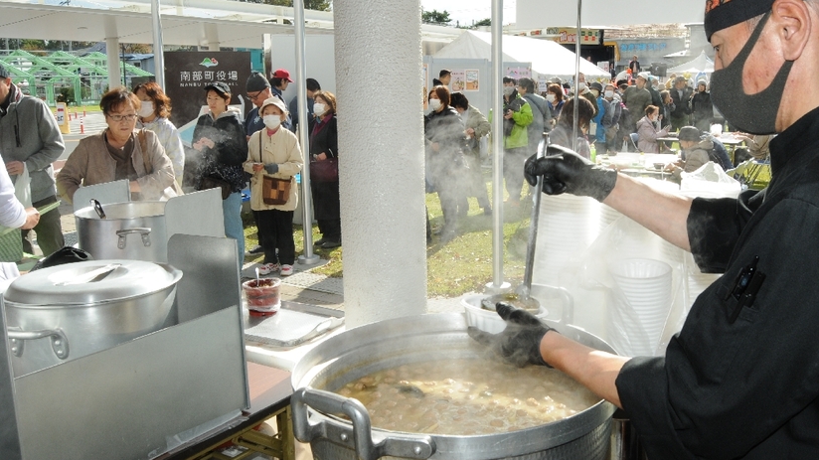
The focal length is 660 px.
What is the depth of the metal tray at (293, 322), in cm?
255.5
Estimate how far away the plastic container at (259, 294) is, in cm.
264.3
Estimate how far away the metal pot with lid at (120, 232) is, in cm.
240.8
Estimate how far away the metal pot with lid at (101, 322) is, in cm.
146.9
